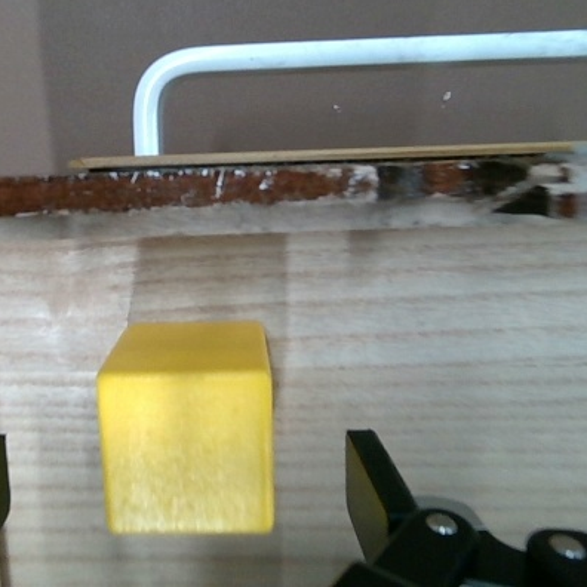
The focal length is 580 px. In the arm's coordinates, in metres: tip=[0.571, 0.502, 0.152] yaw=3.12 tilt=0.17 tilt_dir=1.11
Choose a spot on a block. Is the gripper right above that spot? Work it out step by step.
Block: at (187, 427)
Spot straight below the gripper: (177, 442)
Gap right in the image: about 0.004 m
Gap up in the image: about 0.008 m
Image right, in the arm's axes = (cos(yaw), sin(yaw)) = (cos(3.12), sin(3.12)) = (-1.000, 0.022)
Image up, in the arm's axes = (-sin(yaw), cos(yaw)) = (-0.022, -1.000)
Move = gap right * image right + gap up * image up = 0.004 * (-1.000, 0.022) + 0.008 * (-0.022, -1.000) = (-0.004, -0.008) m
Goal = tip + move = (0.571, 0.502) + (-0.004, -0.008) = (0.567, 0.494) m
Length of the move = sqrt((-0.004)^2 + (-0.008)^2) = 0.009 m
Lined up (within 0.02 m)? 0.009 < 0.02, so yes
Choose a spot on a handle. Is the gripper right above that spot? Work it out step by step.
Handle: at (405, 51)
Spot straight below the gripper: (177, 442)
Gap right in the image: about 0.063 m
Gap up in the image: about 0.106 m
Image right, in the arm's axes = (cos(yaw), sin(yaw)) = (cos(3.12), sin(3.12)) = (-1.000, 0.022)
Image up, in the arm's axes = (-sin(yaw), cos(yaw)) = (-0.022, -1.000)
Move = gap right * image right + gap up * image up = 0.063 * (-1.000, 0.022) + 0.106 * (-0.022, -1.000) = (-0.065, -0.105) m
Goal = tip + move = (0.571, 0.502) + (-0.065, -0.105) = (0.506, 0.397) m
Length of the move = sqrt((-0.065)^2 + (-0.105)^2) = 0.123 m
Lined up (within 0.02 m)? 0.123 >= 0.02, so no
